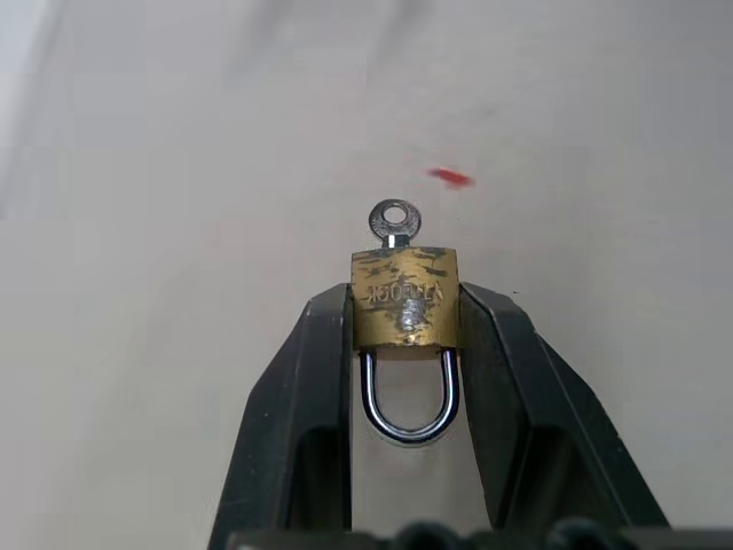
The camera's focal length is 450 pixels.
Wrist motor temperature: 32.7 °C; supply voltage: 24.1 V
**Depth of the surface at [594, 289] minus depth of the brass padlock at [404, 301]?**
0.021 metres.

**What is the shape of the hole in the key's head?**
The hole in the key's head is oval.

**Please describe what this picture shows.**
A worn brass-coloured padlock with a key inserted is positioned between two dark gripper jaws above a pale surface bearing a small red mark.

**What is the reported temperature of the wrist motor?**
The reported wrist motor temperature is 32.7 °C.

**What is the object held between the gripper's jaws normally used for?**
Securing things against unauthorised access

